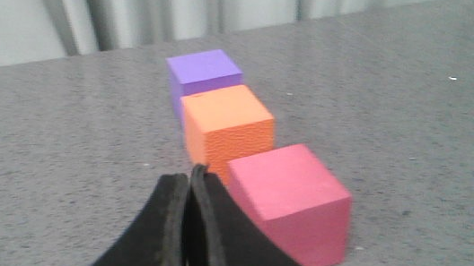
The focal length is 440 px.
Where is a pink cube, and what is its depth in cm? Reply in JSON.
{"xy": [285, 190], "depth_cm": 27.8}
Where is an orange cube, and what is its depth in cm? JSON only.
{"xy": [229, 125], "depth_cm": 34.3}
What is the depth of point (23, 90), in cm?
54.5
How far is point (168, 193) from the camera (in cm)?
10.5
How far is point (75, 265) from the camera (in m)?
0.31
